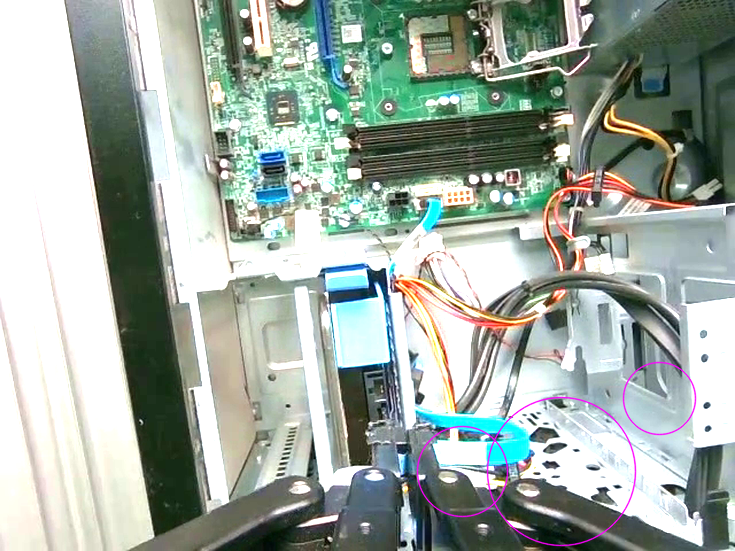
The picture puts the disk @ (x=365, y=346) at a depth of 0.182 meters.
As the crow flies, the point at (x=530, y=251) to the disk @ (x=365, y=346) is 0.206 meters.
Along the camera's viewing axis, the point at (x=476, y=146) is 0.313 meters out.
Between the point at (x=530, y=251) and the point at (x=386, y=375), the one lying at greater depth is the point at (x=530, y=251).
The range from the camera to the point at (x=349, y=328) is 0.181 meters.
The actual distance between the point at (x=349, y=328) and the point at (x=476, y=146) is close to 0.191 meters.
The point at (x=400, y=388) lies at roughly 0.193 meters from the camera.
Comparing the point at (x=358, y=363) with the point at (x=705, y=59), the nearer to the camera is the point at (x=358, y=363).
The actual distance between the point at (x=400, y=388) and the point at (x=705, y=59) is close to 0.336 meters.
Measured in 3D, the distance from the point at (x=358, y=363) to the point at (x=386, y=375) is 0.014 meters.
